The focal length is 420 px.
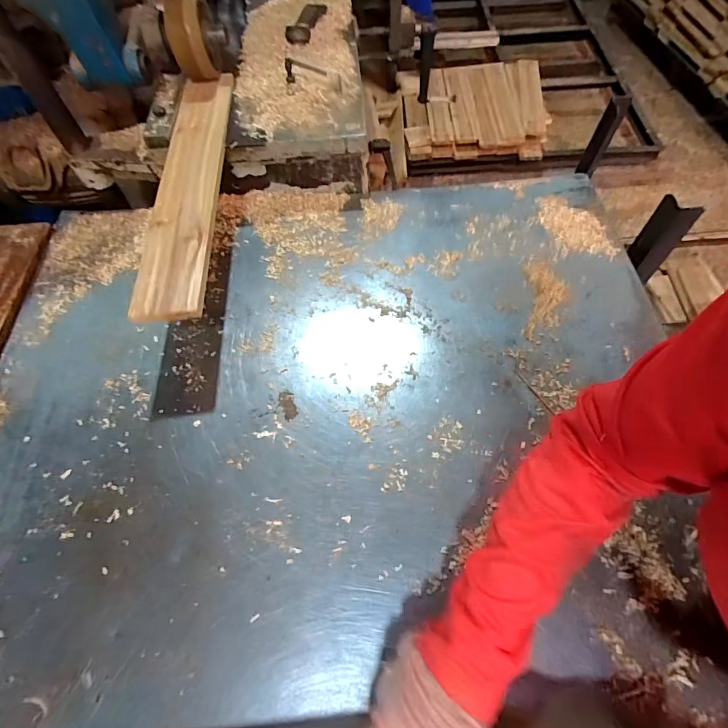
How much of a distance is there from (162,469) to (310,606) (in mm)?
234

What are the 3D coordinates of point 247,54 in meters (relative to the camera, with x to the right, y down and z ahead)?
(-0.212, -0.563, 0.757)

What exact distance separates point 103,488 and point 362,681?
1.159ft

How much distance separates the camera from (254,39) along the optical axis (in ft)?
2.559

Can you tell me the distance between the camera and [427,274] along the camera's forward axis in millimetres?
631

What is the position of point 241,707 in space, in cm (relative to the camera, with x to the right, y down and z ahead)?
(-11.5, 32.1, 38.9)

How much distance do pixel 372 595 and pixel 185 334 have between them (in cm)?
41.9

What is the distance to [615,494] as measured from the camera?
1.056ft

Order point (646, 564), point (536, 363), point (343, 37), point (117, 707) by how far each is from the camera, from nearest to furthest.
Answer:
point (117, 707) → point (646, 564) → point (536, 363) → point (343, 37)

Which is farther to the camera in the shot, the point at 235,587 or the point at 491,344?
the point at 491,344

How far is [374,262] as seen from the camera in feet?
2.147

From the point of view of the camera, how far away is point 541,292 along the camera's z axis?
0.606 m

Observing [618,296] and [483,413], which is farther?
[618,296]

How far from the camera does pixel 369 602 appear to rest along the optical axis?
428mm

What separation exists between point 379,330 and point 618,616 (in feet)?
1.360

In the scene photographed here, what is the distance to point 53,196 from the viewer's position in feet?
3.397

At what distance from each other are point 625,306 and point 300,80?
0.629 meters

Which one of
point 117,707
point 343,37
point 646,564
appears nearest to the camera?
point 117,707

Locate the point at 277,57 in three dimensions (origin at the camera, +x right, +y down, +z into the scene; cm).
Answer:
(-15.5, -55.2, 74.8)

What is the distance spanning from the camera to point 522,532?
1.068 ft

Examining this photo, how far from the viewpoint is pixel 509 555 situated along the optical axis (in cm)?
32.4

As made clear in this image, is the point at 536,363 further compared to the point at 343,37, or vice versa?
the point at 343,37

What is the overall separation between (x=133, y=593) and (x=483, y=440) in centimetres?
42.0
